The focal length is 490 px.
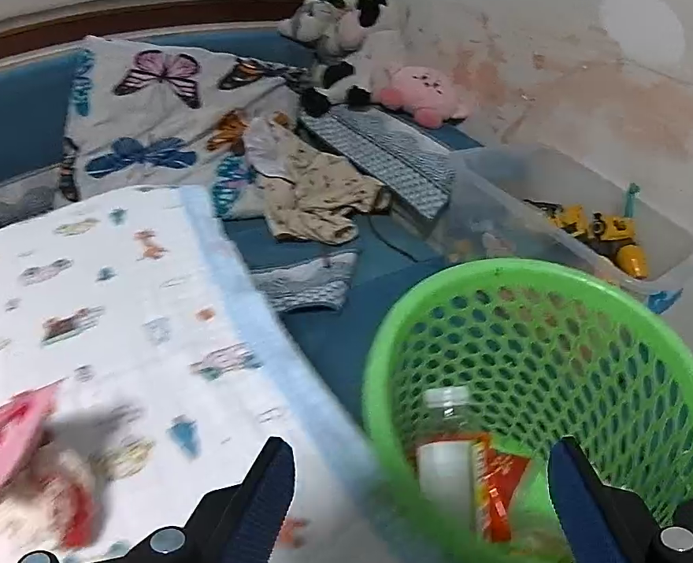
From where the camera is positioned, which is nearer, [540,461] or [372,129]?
[540,461]

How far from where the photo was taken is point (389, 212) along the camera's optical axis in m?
1.13

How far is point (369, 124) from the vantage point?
3.797 ft

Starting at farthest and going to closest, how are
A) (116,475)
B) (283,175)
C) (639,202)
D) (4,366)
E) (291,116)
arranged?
1. (291,116)
2. (283,175)
3. (639,202)
4. (4,366)
5. (116,475)

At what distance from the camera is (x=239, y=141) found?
1088 mm

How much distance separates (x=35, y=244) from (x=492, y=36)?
3.382ft

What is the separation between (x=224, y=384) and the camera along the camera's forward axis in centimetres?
31.9

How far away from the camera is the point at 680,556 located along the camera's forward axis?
5.6cm

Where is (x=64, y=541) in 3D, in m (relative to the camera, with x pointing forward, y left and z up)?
(0.190, 0.150, -0.125)

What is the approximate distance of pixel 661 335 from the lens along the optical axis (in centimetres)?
33.6

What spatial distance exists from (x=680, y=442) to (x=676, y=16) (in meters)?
0.79

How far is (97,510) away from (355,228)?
84.1 cm

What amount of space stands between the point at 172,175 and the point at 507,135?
0.77 meters

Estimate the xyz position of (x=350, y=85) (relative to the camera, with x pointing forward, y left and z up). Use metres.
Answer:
(1.170, 0.001, 0.500)

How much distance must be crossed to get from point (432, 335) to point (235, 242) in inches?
27.21

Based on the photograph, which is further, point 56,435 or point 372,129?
point 372,129

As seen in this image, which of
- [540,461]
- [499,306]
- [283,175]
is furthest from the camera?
[283,175]

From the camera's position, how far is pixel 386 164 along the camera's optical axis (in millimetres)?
1093

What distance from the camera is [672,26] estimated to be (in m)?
0.66

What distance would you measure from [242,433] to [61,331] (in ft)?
0.59

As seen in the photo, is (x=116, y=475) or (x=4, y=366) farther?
(x=4, y=366)

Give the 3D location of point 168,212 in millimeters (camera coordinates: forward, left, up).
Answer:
(484, 187, 73)

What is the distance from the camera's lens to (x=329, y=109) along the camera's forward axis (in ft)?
4.06
